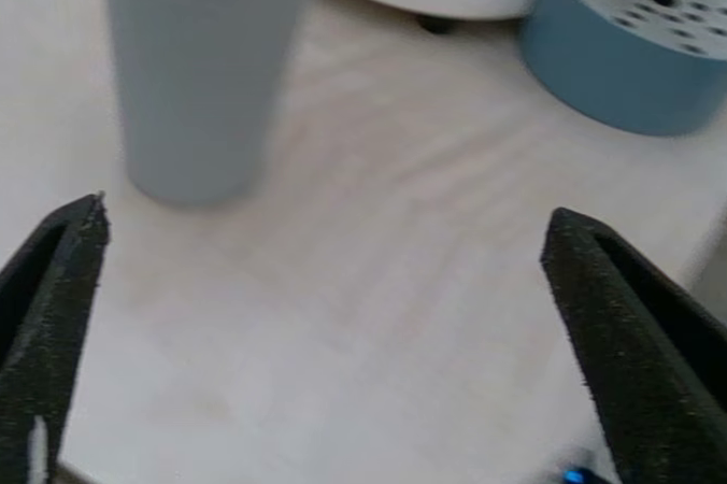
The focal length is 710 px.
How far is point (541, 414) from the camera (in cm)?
26.5
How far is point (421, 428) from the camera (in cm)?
25.5
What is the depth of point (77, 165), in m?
0.318
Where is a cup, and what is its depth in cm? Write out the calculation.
Pixel: (205, 30)
Endpoints: (109, 34), (295, 34)
Apparent span = 295 - 109 = 186 px
True span ≈ 6.6 cm
Distance = focal length × true span / apparent span = 710 × 6.6 / 186 = 25.2 cm
